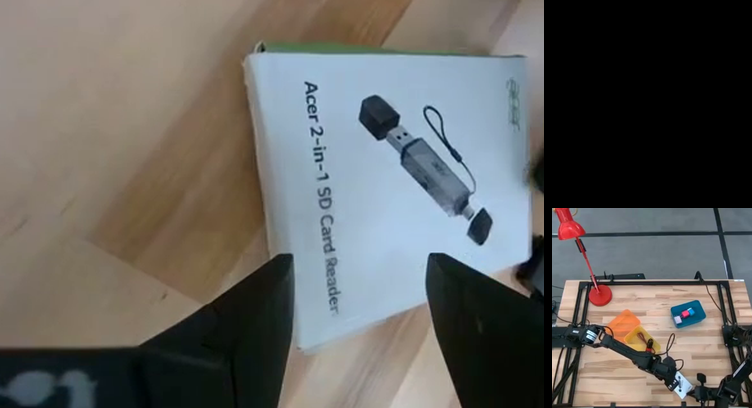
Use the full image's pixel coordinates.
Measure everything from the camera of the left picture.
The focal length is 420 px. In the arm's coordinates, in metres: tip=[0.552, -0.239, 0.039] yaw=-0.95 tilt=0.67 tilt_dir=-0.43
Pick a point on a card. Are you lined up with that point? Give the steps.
Card: at (402, 183)
Where the gripper would land if it went straight down: (336, 264)
Offset right in the picture ≈ 0.024 m
Offset up in the picture ≈ 0.023 m
Picture right, in the arm's axes = (cos(yaw), sin(yaw)) = (cos(-0.95), sin(-0.95)) = (0.582, -0.813)
Picture up, in the arm's axes = (-sin(yaw), cos(yaw)) = (0.813, 0.582)
Move = offset right × picture right + offset up × picture up = 0.024 × (0.582, -0.813) + 0.023 × (0.813, 0.582) = (0.033, -0.006) m
Goal = tip + move = (0.552, -0.239) + (0.033, -0.006) = (0.585, -0.245) m
Distance to move = √(0.033² + (-0.006)²) = 0.034 m
Lined up (within 0.02 m)? 0.034 ≥ 0.02, so no
